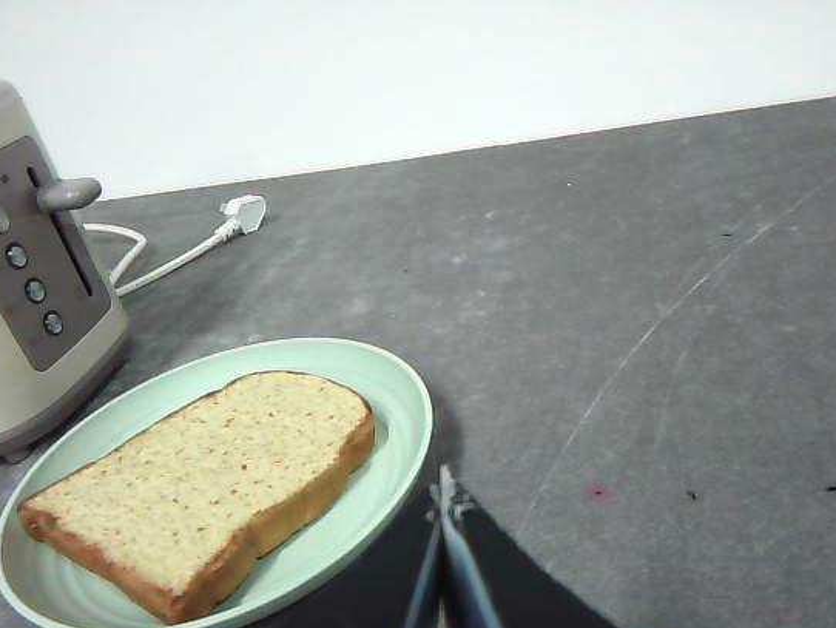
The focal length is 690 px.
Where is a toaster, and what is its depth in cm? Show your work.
Pixel: (33, 338)
Edge pixels: (33, 124), (33, 442)
Apparent span = 442 - 124 = 318 px
True span ≈ 18.3 cm
Depth = focal length * true span / apparent span = 690 * 18.3 / 318 = 39.7 cm
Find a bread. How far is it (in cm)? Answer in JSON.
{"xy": [173, 516], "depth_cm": 29.9}
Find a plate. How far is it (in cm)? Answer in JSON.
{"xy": [64, 597], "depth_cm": 28.4}
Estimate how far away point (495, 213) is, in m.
0.586
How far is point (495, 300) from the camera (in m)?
0.460
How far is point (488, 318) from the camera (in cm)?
44.1
